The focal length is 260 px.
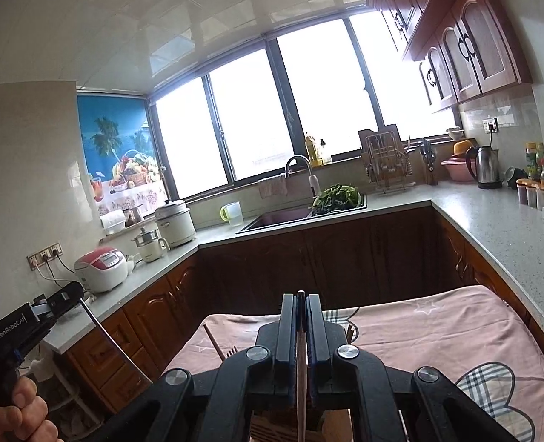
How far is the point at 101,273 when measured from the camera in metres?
1.15

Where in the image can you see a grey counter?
(527, 239)

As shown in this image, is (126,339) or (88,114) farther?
(88,114)

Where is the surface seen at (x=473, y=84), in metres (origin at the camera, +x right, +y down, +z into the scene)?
(0.839, -0.608, 0.760)

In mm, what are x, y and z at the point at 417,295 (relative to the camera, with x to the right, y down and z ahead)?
(823, 421, 1288)

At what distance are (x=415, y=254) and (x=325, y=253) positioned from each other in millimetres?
501

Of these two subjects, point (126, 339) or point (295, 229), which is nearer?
point (126, 339)

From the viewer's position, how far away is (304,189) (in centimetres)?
190.2

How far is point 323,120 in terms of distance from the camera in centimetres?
195.7

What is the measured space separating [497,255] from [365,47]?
1917 millimetres

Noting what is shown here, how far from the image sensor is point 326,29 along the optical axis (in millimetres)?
1725

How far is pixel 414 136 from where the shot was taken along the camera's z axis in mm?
1726

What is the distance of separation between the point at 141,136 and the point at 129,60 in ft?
2.73

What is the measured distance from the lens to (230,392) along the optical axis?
0.181ft

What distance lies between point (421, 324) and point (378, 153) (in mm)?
1295

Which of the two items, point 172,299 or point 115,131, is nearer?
point 172,299

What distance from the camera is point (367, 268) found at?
1.37 meters

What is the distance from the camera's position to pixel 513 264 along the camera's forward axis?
0.42 meters
